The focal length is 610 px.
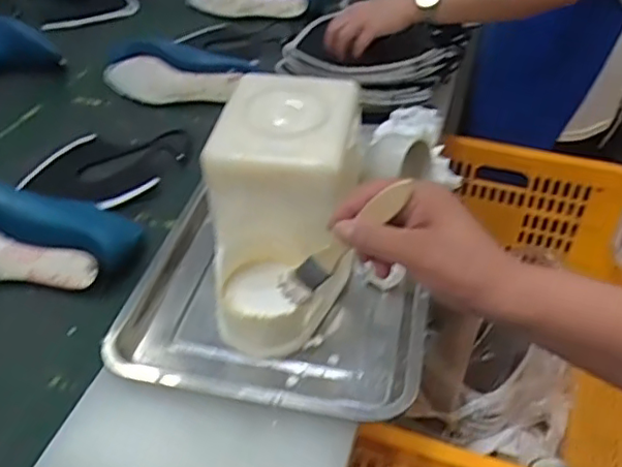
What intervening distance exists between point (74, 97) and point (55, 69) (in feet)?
0.34

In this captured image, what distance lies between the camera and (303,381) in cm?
56.4

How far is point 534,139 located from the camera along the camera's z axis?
1.21 metres

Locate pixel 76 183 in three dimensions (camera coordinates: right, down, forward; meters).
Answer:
(-0.337, -0.072, 0.881)

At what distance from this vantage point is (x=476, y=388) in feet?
3.21

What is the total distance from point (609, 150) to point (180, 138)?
819 mm

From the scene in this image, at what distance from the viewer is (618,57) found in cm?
103.1

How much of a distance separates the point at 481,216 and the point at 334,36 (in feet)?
1.59

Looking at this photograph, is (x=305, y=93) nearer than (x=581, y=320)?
No

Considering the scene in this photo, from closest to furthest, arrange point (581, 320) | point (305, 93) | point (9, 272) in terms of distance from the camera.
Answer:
point (581, 320), point (305, 93), point (9, 272)

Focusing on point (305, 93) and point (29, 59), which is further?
point (29, 59)

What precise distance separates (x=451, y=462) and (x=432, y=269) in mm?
313

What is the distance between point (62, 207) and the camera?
75.9 centimetres

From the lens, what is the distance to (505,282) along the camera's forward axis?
39.3 cm

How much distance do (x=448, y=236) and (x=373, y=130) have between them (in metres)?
0.53

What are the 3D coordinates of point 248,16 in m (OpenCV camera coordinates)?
(-0.144, -0.501, 1.408)

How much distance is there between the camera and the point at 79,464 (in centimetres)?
48.9

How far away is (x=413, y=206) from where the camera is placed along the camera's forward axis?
0.41 meters

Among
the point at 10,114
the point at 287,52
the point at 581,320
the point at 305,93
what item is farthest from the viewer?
the point at 10,114

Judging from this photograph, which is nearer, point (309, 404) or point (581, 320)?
point (581, 320)

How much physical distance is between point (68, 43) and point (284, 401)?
111.5cm

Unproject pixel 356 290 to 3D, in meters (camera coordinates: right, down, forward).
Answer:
(0.048, 0.060, 0.642)

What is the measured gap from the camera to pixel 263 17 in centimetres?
139.9
